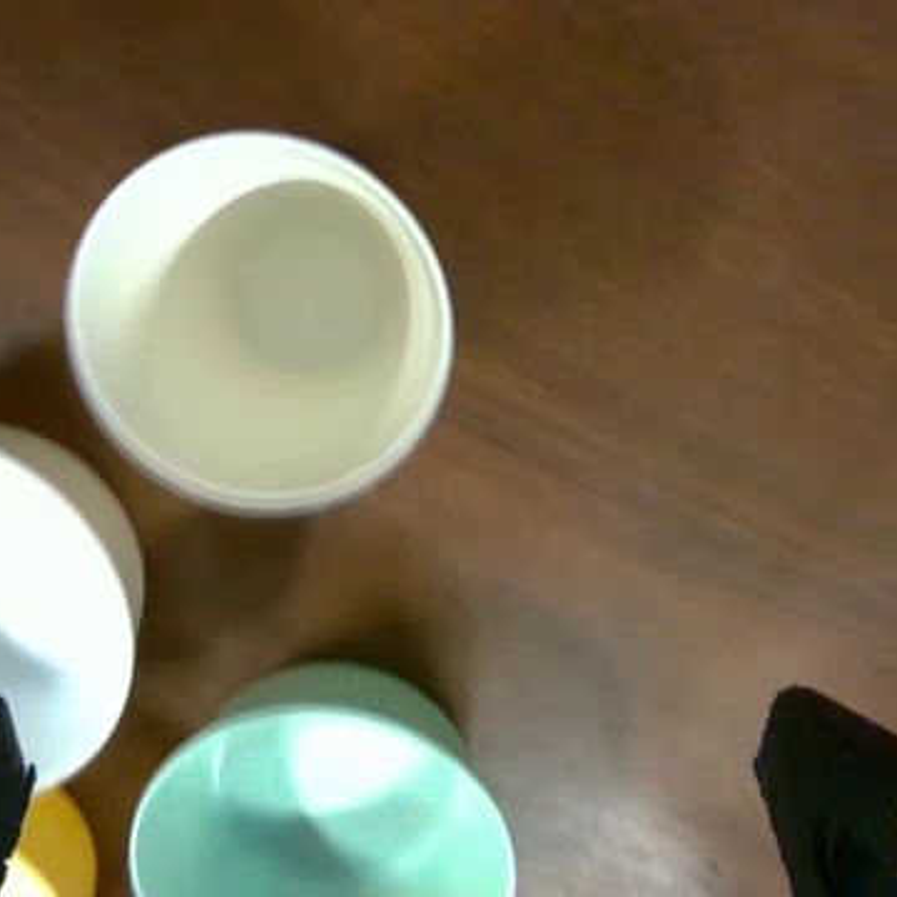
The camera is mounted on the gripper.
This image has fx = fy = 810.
What three-part shift, in the hand's frame, reaches the green cup seen at <317, 798>?
1) left 1 in, up 7 in, forward 5 in
2) right 1 in, down 7 in, forward 5 in
3) left 1 in, down 7 in, forward 5 in
4) right 1 in, up 7 in, forward 5 in
3)
